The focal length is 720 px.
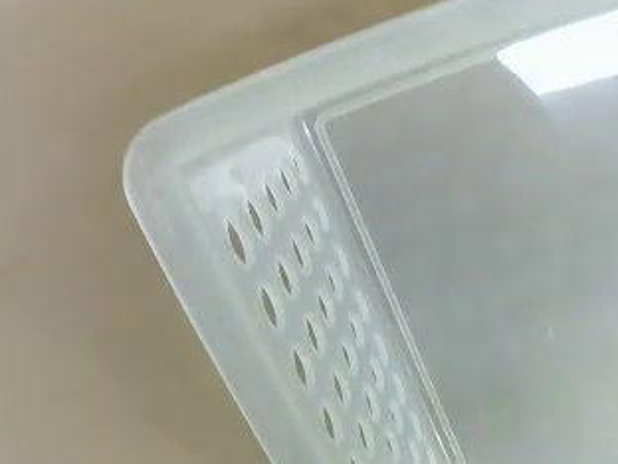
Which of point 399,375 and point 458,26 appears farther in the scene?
point 399,375

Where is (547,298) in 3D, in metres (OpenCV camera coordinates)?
(0.060, 0.016, 0.173)

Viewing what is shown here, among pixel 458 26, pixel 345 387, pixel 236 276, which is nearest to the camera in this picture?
pixel 458 26

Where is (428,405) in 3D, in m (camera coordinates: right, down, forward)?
(0.032, 0.046, 0.186)

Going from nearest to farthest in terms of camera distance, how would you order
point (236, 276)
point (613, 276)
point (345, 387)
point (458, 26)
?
point (458, 26), point (236, 276), point (345, 387), point (613, 276)

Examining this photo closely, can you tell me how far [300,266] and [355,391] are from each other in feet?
0.091

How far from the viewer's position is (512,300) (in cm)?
17.4

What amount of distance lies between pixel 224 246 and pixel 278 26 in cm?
7.3

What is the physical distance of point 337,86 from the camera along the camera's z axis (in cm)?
9.1

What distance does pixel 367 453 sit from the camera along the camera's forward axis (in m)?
0.134

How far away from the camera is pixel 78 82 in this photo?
168 mm

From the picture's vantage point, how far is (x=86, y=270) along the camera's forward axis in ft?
0.605

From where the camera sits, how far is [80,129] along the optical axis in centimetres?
17.2

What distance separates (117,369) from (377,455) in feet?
0.285

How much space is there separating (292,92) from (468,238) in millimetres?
91

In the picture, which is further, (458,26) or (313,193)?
(313,193)

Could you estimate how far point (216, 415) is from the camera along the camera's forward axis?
0.195 meters

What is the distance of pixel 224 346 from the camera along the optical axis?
103 millimetres

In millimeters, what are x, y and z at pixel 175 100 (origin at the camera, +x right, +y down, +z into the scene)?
(-32, -32, 167)

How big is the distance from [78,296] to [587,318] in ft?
0.441

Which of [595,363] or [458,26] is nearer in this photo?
[458,26]

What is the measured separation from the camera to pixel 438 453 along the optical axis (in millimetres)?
187
